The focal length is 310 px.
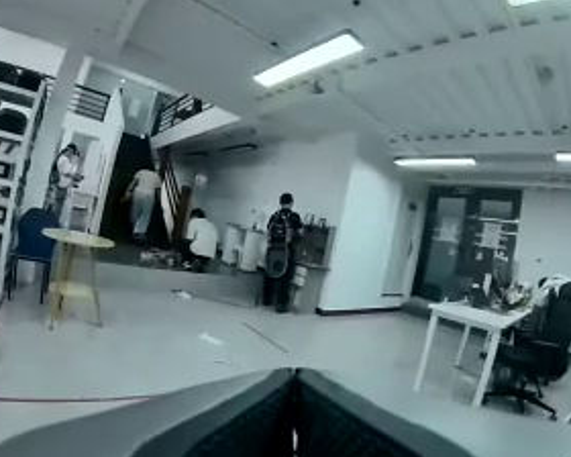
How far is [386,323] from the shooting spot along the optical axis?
4.711m

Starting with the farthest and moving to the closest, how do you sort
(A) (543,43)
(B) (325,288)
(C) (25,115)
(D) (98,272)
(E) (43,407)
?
(B) (325,288), (D) (98,272), (C) (25,115), (A) (543,43), (E) (43,407)

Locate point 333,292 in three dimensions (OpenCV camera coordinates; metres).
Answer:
(0.709, 0.959, 4.489)

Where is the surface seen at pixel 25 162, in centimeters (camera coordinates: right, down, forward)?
(-264.4, -65.9, 256.9)

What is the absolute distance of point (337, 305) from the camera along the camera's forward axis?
4.574m

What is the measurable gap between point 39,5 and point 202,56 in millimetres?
1894

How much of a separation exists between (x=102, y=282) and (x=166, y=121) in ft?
11.613

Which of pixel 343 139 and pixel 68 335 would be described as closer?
pixel 68 335

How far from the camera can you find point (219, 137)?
18.095 ft

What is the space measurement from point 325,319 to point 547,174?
4172 millimetres

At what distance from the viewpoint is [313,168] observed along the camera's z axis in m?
4.871

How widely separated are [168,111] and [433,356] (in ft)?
19.745

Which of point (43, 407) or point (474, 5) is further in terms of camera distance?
point (474, 5)

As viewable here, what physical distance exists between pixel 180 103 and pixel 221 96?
1.966m

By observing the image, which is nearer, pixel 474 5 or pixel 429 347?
pixel 474 5

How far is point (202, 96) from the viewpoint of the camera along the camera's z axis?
148.56 inches

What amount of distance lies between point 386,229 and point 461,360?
8.097 ft

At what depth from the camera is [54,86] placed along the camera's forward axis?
271.1 cm

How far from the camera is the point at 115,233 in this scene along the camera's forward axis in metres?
5.093

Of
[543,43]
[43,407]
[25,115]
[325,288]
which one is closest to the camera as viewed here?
[43,407]

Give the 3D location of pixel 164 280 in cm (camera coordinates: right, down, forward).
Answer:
(-157.2, 67.8, 383.4)

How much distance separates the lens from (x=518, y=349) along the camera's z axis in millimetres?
2268

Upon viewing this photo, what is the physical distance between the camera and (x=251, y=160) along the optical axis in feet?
18.864
